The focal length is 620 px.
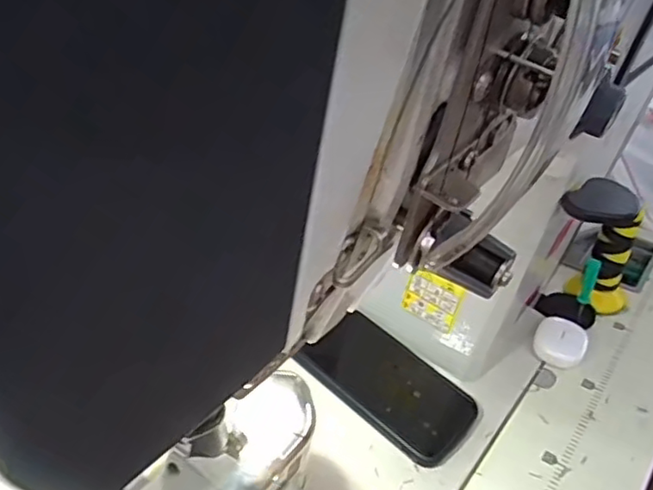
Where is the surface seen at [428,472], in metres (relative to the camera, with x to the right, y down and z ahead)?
(0.079, 0.176, 0.480)

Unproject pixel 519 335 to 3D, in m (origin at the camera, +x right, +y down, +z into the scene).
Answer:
(0.191, 0.089, 0.611)

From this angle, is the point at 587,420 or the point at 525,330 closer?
the point at 587,420

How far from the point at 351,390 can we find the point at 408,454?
0.068 meters

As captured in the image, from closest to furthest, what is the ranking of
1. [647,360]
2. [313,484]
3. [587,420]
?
[313,484]
[587,420]
[647,360]

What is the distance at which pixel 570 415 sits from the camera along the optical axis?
53.8 cm

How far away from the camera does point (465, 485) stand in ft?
1.558

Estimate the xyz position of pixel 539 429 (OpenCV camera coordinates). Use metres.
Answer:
(0.181, 0.156, 0.524)

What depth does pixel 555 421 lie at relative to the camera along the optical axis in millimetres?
533

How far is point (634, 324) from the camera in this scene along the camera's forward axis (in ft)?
2.066

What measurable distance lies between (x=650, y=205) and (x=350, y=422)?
0.505 m

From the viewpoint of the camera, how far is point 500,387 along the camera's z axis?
1.808 ft

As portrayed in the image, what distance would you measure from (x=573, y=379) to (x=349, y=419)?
0.219m

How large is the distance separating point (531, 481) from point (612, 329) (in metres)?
0.217

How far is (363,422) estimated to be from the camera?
503mm

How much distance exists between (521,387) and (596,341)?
0.106 meters

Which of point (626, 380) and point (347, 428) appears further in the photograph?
point (626, 380)

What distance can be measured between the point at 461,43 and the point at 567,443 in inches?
17.46

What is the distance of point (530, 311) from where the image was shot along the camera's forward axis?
633 millimetres

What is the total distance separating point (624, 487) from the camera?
0.482 meters

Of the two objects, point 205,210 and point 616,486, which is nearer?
point 205,210

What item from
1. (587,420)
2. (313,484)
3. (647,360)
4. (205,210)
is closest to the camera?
(205,210)

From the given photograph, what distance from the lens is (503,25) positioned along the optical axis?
168 millimetres
